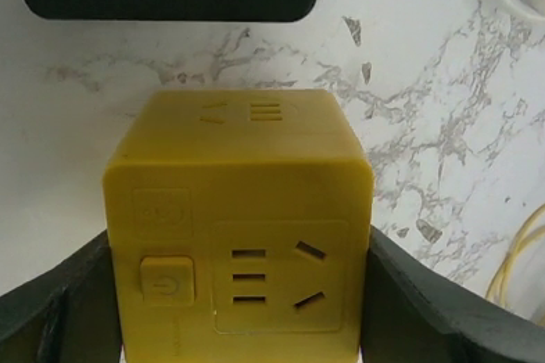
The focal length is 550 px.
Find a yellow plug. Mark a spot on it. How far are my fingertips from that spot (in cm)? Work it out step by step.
Where the fingertips would meet: pixel (240, 240), depth: about 14.9 cm
Yellow plug: pixel (240, 191), depth: about 11.6 cm
Ahead = object depth - fingertip depth = 11.6 - 14.9 = -3.3 cm
Right of the fingertips: about 0.0 cm
Down from the fingertips: about -1.4 cm
Total distance = sqrt(ahead^2 + right^2 + down^2) = sqrt((-3.3)^2 + 0.0^2 + (-1.4)^2) = 3.6 cm
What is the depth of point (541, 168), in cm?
33.8
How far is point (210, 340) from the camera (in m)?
0.128
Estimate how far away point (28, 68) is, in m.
0.153
